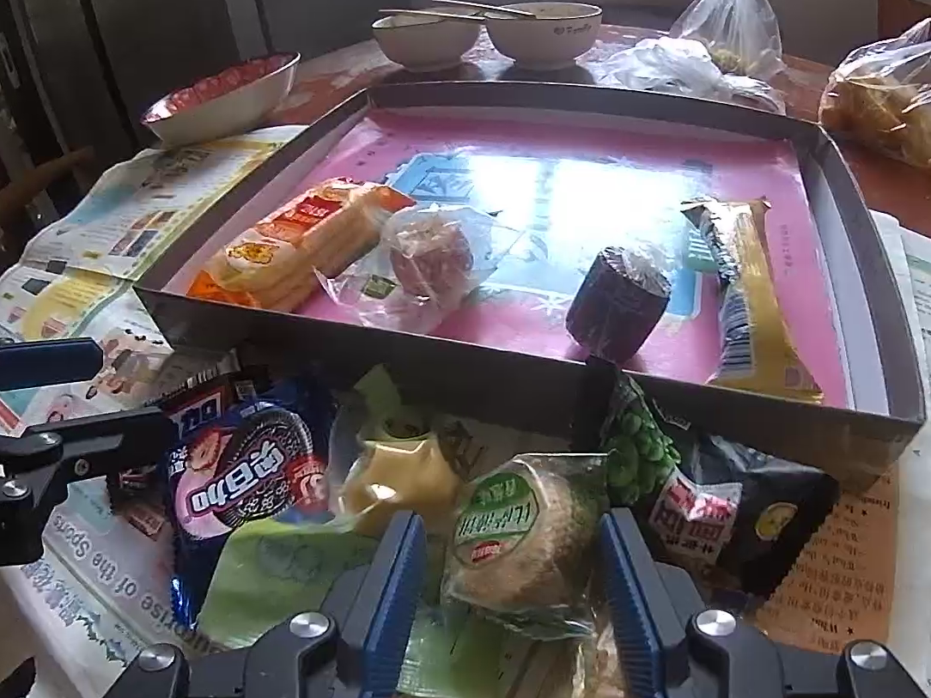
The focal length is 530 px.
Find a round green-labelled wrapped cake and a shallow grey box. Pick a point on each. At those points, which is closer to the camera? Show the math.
Round green-labelled wrapped cake: pixel (521, 543), depth ≈ 10.8 cm
Shallow grey box: pixel (886, 337), depth ≈ 15.2 cm
Comparison: 10.8 < 15.2
Answer: round green-labelled wrapped cake
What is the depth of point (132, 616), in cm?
13.2
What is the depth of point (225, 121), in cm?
37.2
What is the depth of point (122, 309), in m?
0.241
